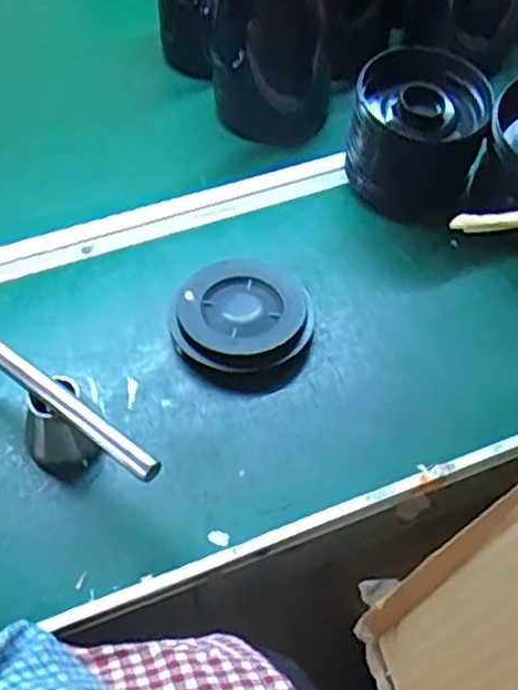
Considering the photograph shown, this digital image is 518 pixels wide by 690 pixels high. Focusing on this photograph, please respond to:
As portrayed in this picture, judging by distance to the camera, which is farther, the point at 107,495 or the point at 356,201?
the point at 356,201

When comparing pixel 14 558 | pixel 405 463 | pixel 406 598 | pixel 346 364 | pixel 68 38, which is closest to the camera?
pixel 406 598

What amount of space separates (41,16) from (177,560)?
30.92 inches

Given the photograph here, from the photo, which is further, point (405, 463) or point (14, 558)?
point (405, 463)

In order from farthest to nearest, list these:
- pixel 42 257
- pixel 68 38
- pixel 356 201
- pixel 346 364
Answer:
pixel 68 38
pixel 356 201
pixel 42 257
pixel 346 364

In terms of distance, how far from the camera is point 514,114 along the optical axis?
716 millimetres

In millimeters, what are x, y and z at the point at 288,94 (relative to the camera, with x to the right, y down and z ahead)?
(32, -276, 829)

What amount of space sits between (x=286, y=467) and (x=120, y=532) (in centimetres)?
13.2

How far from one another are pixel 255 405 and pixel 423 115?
0.324 m

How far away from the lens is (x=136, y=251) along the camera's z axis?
710mm

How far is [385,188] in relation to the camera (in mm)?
761

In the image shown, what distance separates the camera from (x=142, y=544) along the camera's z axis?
517 mm

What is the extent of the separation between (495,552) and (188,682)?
0.171 metres

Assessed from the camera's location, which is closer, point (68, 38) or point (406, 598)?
point (406, 598)

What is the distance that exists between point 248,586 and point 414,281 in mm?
317

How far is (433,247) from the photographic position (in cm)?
72.3

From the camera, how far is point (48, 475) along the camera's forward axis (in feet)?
1.816

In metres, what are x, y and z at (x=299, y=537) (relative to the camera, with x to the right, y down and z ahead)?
(0.029, 0.140, 0.528)

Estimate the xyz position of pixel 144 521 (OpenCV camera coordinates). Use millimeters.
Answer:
(-84, 129, 529)

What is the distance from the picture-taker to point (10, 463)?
555 mm

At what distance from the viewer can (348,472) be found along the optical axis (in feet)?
1.800

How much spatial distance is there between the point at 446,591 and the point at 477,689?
0.129ft

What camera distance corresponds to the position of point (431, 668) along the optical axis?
30.5cm
